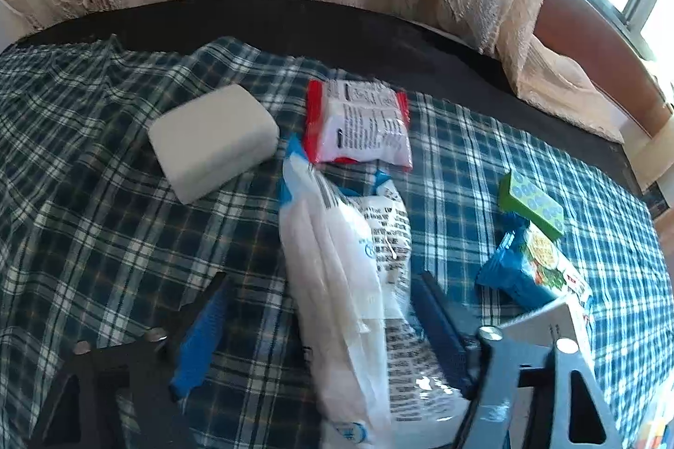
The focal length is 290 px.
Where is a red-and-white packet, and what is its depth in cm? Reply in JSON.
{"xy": [361, 123], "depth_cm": 15.5}
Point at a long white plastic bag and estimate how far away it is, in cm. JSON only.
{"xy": [347, 291], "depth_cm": 8.8}
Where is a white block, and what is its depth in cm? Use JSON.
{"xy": [214, 142], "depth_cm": 12.8}
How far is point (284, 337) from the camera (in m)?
0.113
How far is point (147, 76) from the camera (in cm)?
18.7
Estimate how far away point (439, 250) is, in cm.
14.9
